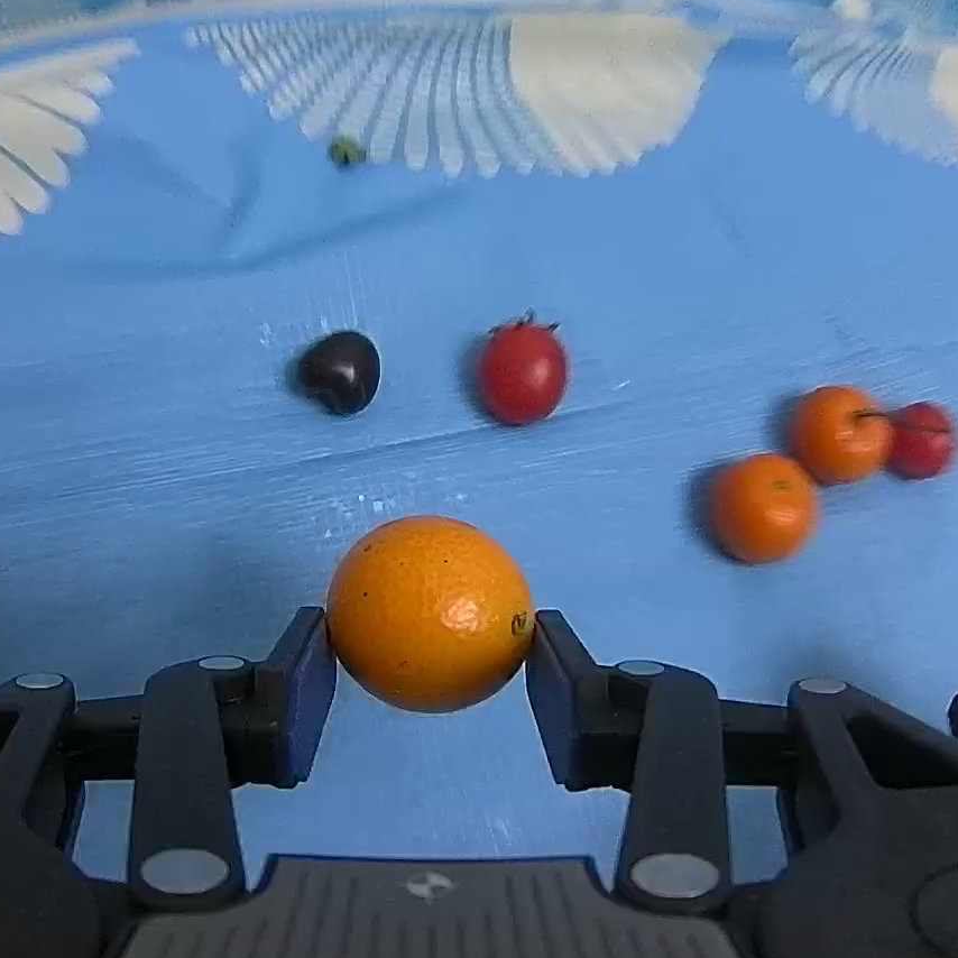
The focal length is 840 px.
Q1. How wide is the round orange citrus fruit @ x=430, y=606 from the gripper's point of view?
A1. Somewhere near 1.3 in.

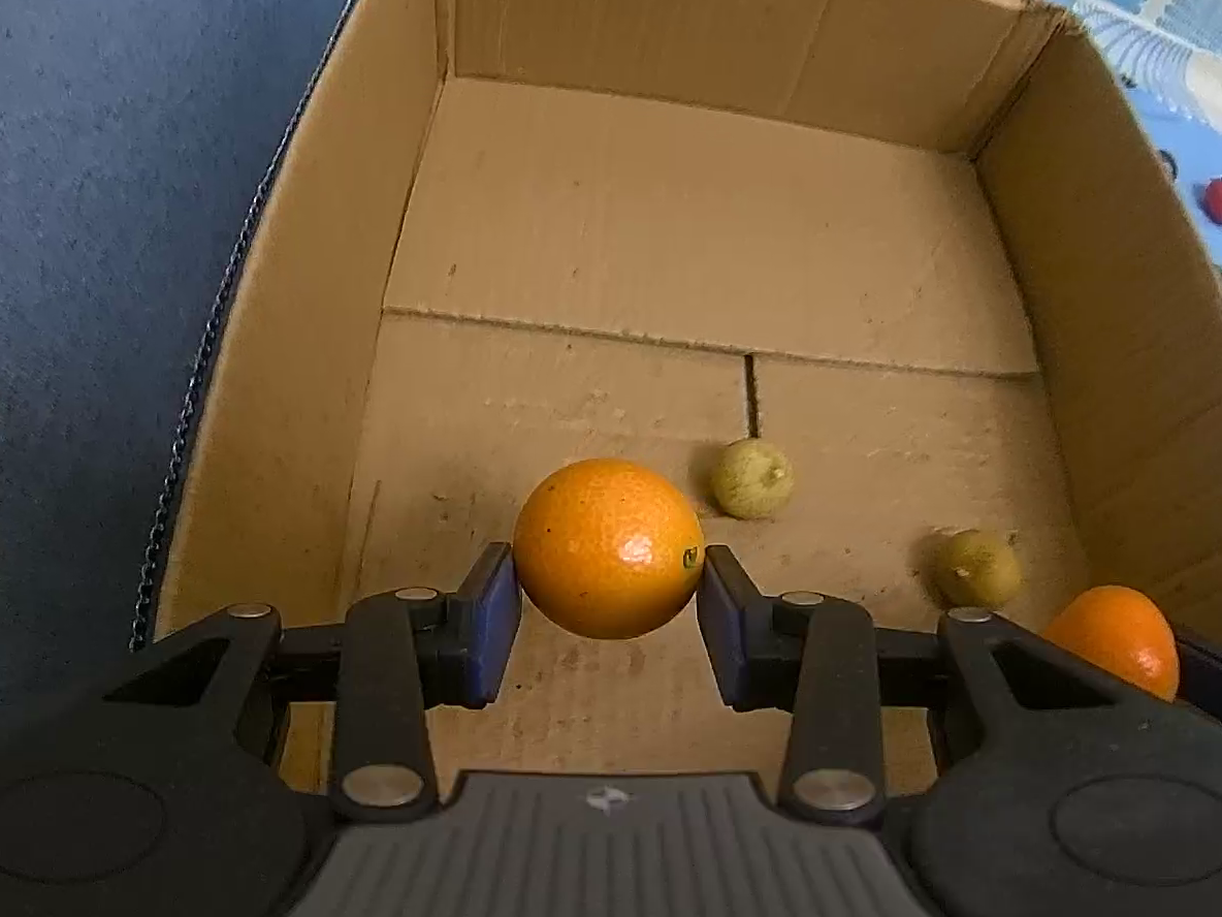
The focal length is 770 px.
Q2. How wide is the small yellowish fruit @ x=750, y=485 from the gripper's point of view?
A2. Somewhere near 1.0 in.

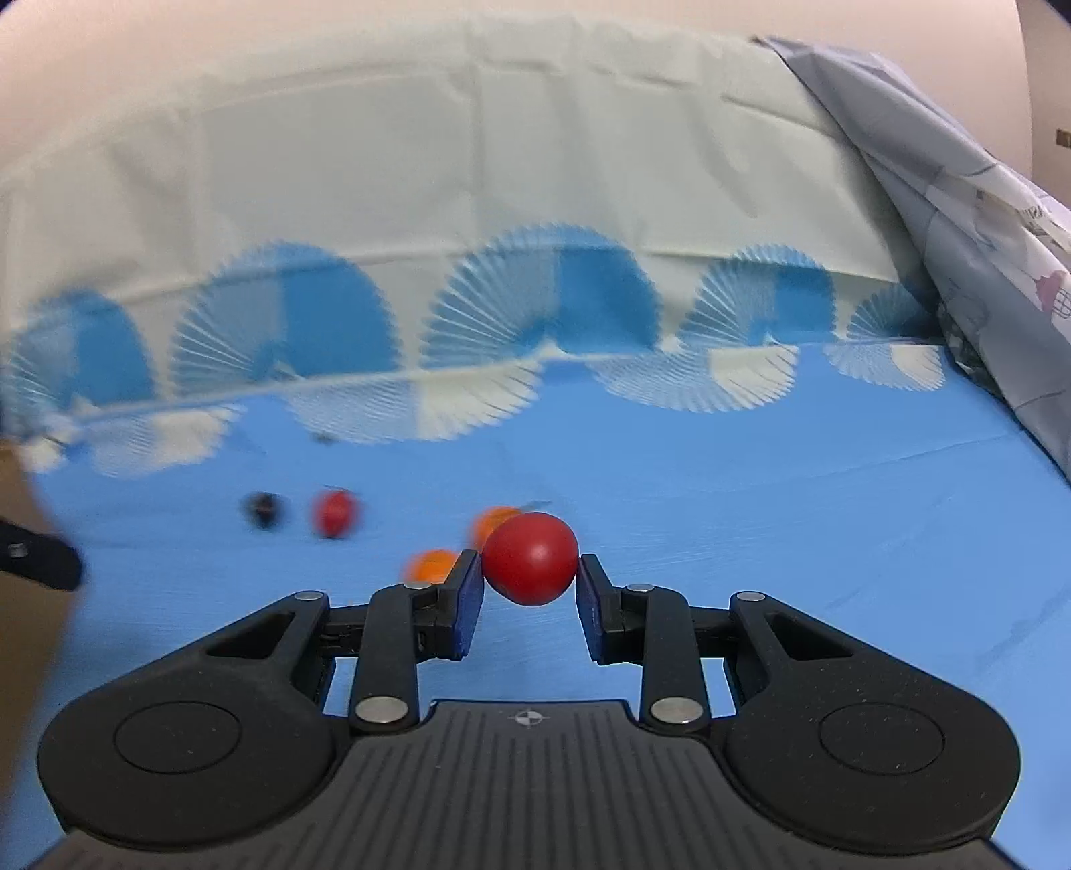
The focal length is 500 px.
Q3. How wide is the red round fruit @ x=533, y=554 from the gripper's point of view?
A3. Somewhere near 1.0 in.

